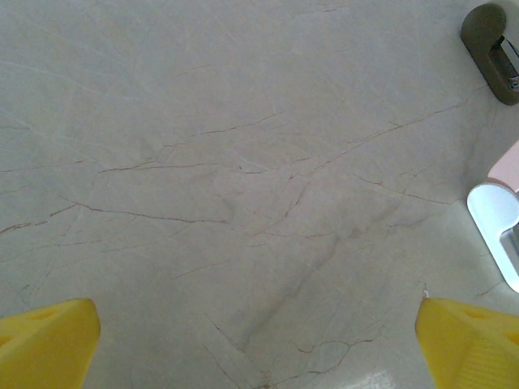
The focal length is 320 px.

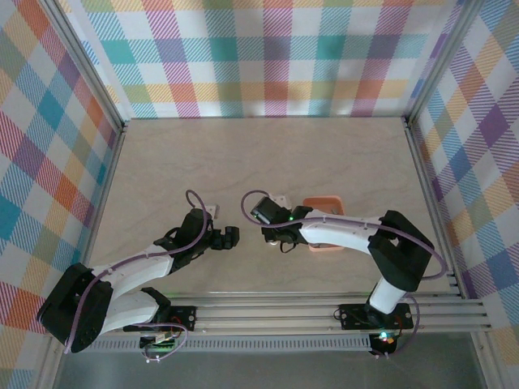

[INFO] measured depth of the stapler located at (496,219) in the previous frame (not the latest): 6.4 inches
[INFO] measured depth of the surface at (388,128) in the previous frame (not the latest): 6.9 inches
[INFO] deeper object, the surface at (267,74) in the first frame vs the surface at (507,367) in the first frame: the surface at (267,74) in the first frame
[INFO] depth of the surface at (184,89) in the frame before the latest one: 5.8 inches
